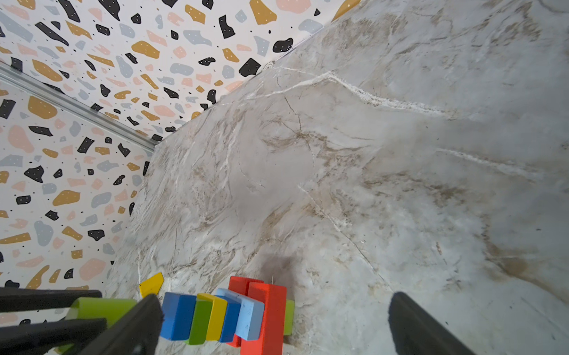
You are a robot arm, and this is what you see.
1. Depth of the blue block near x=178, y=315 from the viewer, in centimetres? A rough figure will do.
18
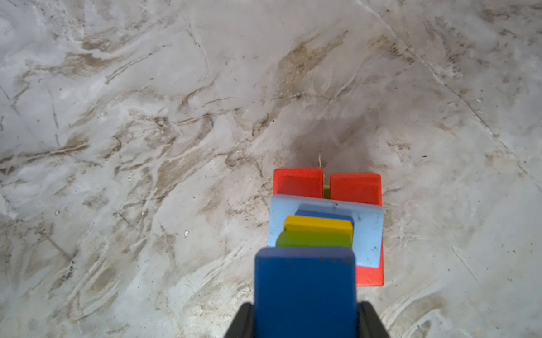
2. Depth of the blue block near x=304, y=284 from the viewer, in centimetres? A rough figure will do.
9
